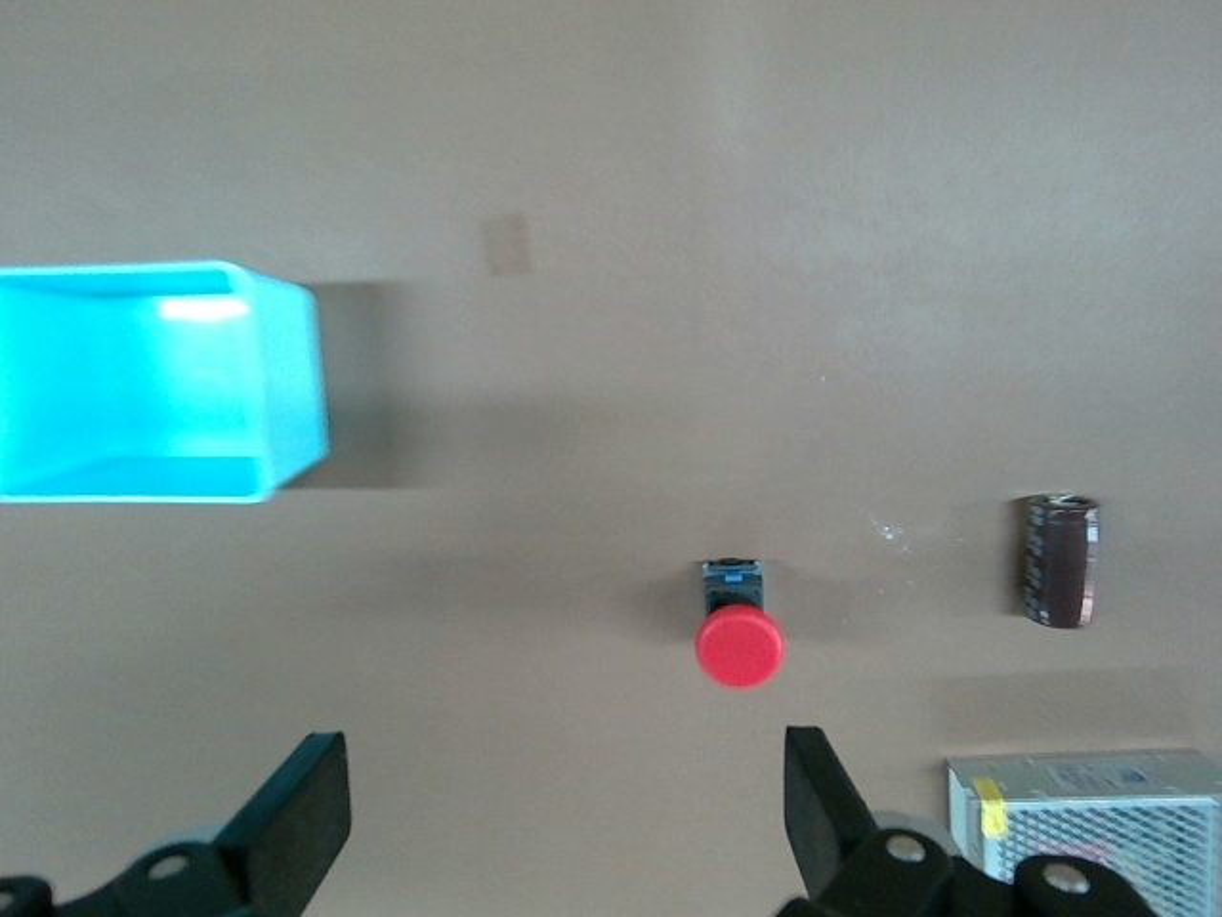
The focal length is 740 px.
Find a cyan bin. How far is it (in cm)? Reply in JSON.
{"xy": [163, 383], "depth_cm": 40.9}
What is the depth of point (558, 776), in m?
0.432
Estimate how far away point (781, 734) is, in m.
0.412
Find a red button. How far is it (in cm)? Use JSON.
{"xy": [739, 640], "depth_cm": 32.3}
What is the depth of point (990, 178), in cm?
34.5
